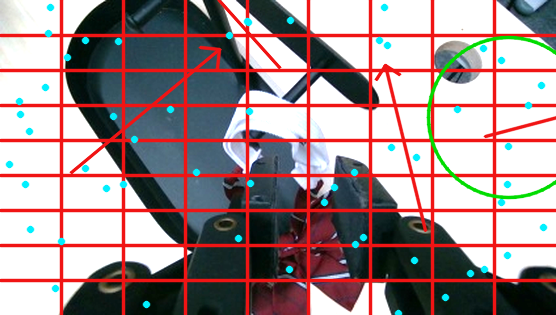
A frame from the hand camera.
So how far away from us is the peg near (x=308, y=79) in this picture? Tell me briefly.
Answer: Its depth is about 0.106m.
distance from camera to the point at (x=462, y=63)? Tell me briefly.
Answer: It's 0.312m away.
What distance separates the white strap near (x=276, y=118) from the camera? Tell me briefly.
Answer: 0.101m or so.
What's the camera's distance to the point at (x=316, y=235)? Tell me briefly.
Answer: Its depth is about 0.231m.
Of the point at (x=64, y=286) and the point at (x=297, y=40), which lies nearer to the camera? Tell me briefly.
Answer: The point at (x=297, y=40) is closer to the camera.
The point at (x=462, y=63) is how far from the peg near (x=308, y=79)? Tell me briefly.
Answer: Roughly 0.291m in a straight line.
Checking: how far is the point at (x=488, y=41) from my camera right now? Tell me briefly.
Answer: Maybe 0.301m.
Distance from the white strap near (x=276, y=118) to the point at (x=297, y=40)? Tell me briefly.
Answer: Roughly 0.032m in a straight line.
